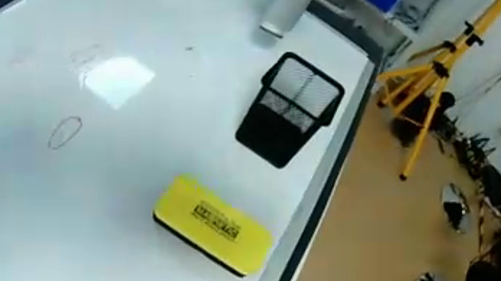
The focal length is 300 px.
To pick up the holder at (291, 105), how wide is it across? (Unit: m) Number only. 0.070
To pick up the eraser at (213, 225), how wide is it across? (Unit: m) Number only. 0.050
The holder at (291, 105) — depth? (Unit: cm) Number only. 28.5
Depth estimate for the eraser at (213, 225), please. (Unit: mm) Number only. 269
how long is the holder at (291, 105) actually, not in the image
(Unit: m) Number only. 0.119
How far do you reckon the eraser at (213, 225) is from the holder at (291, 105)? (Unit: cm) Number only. 13.4
